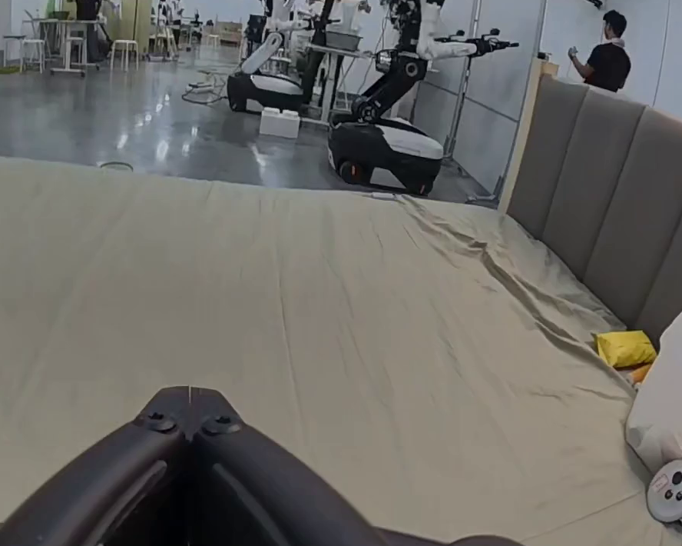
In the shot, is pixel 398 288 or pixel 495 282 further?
pixel 495 282

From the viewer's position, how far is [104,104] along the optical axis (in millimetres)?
3192

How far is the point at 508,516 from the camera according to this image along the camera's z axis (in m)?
0.363

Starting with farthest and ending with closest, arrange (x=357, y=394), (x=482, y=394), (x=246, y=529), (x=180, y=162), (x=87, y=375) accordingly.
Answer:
(x=180, y=162), (x=482, y=394), (x=357, y=394), (x=87, y=375), (x=246, y=529)

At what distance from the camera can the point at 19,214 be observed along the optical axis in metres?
0.562

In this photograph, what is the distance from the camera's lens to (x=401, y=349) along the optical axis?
1.777ft

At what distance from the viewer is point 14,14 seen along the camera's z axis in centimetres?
412.4

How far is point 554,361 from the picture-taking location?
58.5 centimetres

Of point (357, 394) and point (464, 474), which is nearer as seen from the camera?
point (464, 474)

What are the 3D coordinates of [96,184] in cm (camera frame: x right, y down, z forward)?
(-46.5, -16.5, 73.0)

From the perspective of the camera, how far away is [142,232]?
2.043ft

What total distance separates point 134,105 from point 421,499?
12.882ft

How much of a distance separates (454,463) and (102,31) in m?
6.423

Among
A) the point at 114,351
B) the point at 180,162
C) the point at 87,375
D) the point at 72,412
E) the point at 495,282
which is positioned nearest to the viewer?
the point at 72,412

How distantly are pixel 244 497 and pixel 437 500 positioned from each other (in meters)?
0.352

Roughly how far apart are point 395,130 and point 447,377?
7.330 ft

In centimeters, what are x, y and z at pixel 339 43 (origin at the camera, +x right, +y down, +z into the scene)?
(8.2, -202.7, 360.2)

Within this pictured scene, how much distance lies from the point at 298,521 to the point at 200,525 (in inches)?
1.38

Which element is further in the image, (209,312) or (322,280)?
(322,280)

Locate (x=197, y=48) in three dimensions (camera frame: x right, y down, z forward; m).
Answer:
(-1.926, -3.236, 5.452)

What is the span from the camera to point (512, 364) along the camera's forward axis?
0.560m

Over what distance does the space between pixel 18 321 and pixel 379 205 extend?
29.17 inches

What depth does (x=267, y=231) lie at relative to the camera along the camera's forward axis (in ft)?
2.374
